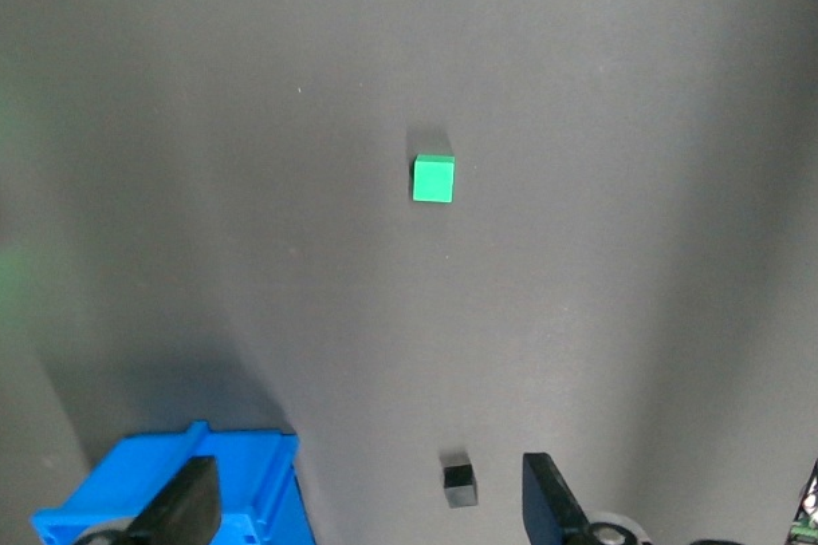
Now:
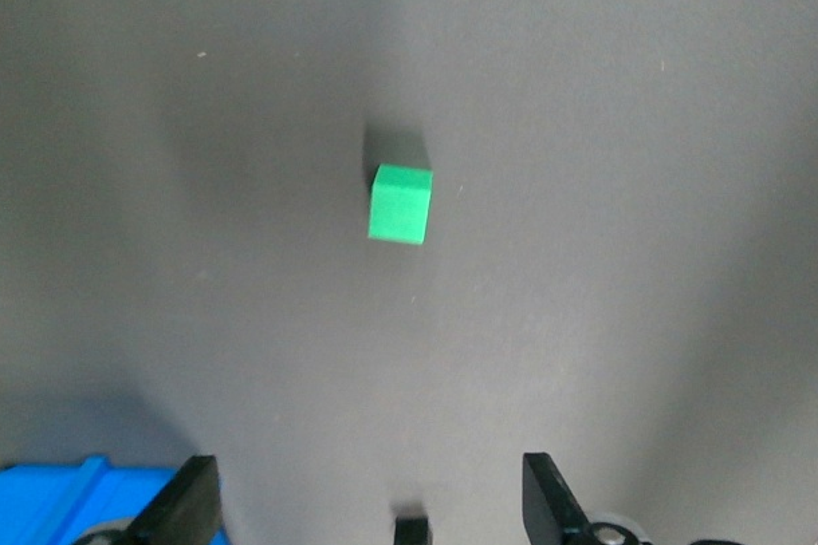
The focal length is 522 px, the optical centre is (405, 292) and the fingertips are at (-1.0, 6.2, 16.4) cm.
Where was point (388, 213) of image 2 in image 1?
[426, 181]
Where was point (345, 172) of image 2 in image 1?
[394, 162]
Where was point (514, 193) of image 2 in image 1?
[512, 168]
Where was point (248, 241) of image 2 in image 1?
[325, 218]
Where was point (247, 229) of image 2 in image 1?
[324, 209]
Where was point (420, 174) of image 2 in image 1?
[446, 157]
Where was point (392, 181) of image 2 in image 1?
[427, 159]
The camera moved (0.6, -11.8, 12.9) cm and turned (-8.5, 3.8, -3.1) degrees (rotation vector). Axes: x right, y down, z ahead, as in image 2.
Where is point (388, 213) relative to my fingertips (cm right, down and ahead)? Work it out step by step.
Match in image 1: (426, 181)
Lens distortion: small
Without the rotation = (426, 181) rotated by (8.5, -3.8, 3.1) degrees = (400, 97)
Disparity in y = 97 - 213 = -116 px
Pixels from centre = 97 - 292 = -195 px
Depth = (focal length * move down - pixels from centre * move ahead) / disparity = (522 * (-11.8) - (-195) * 12.9) / (-116) = (-6159.6 - (-2515.5)) / (-116) = -3644.1 / (-116) = 31.4 cm
Right of the camera = (x - centre x) * depth / focal length = (388 - 405) * 31.4 / 522 = -1.0 cm
Down from the camera = (y - centre y) * depth / focal length = (213 - 292) * 31.4 / 522 = -4.8 cm
From the fingertips = (right, down, depth) - fingertips = (-1.0, -4.8, 31.4) - (-1.0, 6.2, 16.4) = (0.0, -11.0, 15.0) cm
Is that point where the fingertips would close? no
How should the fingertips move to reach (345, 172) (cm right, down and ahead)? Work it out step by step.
Match in image 1: (394, 162)
Lens distortion: small
Without the rotation = (394, 162) rotated by (8.5, -3.8, 3.1) degrees = (367, 74)
Disparity in y = 74 - 172 = -98 px
Pixels from centre = 74 - 292 = -218 px
Depth = (focal length * move down - pixels from centre * move ahead) / disparity = (522 * (-11.8) - (-218) * 12.9) / (-98) = (-6159.6 - (-2812.2)) / (-98) = -3347.4 / (-98) = 34.2 cm
Right of the camera = (x - centre x) * depth / focal length = (345 - 405) * 34.2 / 522 = -3.9 cm
Down from the camera = (y - centre y) * depth / focal length = (172 - 292) * 34.2 / 522 = -7.9 cm
From the fingertips = (right, down, depth) - fingertips = (-3.9, -7.9, 34.2) - (-1.0, 6.2, 16.4) = (-2.9, -14.1, 17.8) cm
Is that point where the fingertips would close? no
